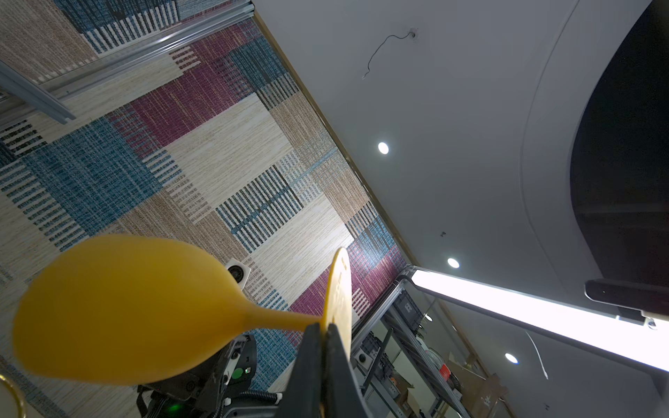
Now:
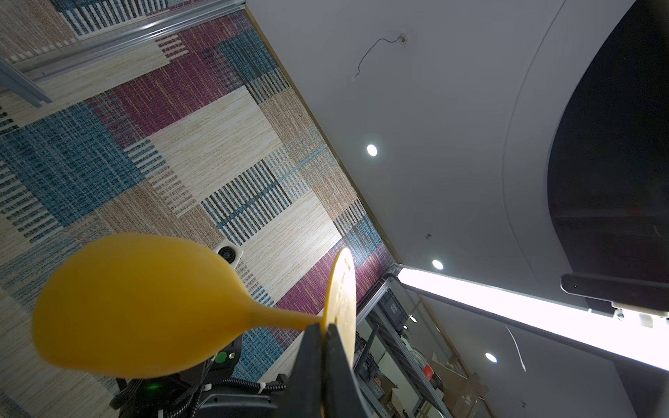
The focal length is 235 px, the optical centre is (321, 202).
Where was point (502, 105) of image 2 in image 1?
[519, 98]
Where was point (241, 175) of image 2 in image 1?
[254, 180]
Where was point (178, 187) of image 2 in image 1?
[193, 195]
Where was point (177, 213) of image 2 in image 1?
[194, 220]
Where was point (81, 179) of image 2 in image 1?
[104, 190]
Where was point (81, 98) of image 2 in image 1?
[102, 113]
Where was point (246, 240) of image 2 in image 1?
[259, 245]
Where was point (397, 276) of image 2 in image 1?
[411, 278]
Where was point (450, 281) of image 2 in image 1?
[465, 284]
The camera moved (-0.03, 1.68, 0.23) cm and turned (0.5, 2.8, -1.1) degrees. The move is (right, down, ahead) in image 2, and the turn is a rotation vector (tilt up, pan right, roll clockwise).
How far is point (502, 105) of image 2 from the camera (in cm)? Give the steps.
Match in image 1: (519, 98)
Lens distortion: small
With the camera's turn undone = (519, 98) rotated by (-0.5, -2.8, 1.1) degrees = (501, 108)
Disparity in y = 108 - 105 = 3 px, too small to triangulate
Depth ≈ 134.8 cm
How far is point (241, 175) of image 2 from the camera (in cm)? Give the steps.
Match in image 1: (254, 180)
Lens distortion: small
With the camera's turn undone = (254, 180) rotated by (-0.5, -2.8, 1.1) degrees = (242, 180)
Disparity in y = 180 - 175 = 5 px, too small to triangulate
Depth ≈ 70.0 cm
